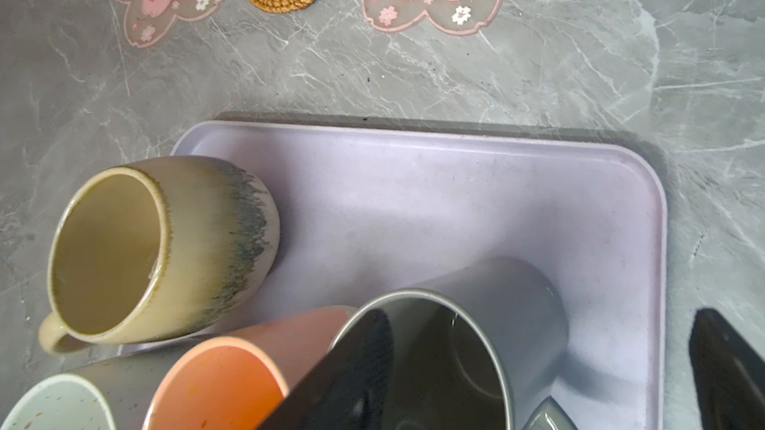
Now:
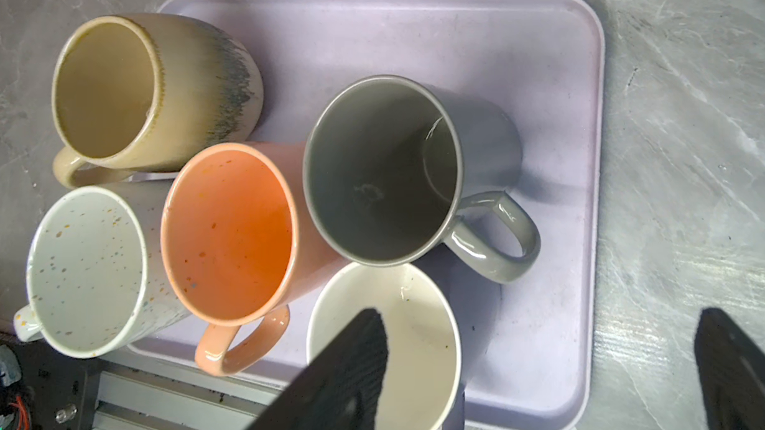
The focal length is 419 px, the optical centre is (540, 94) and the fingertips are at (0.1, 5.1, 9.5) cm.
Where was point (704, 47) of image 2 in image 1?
out of view
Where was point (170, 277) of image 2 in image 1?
out of view
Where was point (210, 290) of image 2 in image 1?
out of view
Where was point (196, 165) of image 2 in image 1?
[188, 362]
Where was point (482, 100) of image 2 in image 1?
[522, 264]
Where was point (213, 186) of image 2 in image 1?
[206, 385]
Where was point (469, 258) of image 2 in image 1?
out of view
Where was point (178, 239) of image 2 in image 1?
out of view
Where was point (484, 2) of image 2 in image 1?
[527, 148]
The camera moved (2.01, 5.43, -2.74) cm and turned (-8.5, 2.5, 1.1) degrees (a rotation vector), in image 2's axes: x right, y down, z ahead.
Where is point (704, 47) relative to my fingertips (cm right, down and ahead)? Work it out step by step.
Same point in image 1: out of view, so can't triangulate
Depth by eye ≈ 27.8 cm
Right of the camera ≈ 10.9 cm
Down from the camera ≈ -2.9 cm
From the fingertips = (right, down, depth) - fingertips = (10.9, -2.9, 27.8) - (0.1, 5.1, 9.5) = (10.8, -8.0, 18.3) cm
Would closing now pinch that exact spot? no
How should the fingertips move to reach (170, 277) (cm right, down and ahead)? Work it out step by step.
Same point in image 1: out of view, so can't triangulate
Depth by eye ≈ 22.8 cm
Right of the camera ≈ -20.2 cm
Down from the camera ≈ 9.4 cm
From the fingertips = (right, down, depth) - fingertips = (-20.2, 9.4, 22.8) - (0.1, 5.1, 9.5) = (-20.3, 4.3, 13.3) cm
Would closing now pinch that exact spot? no
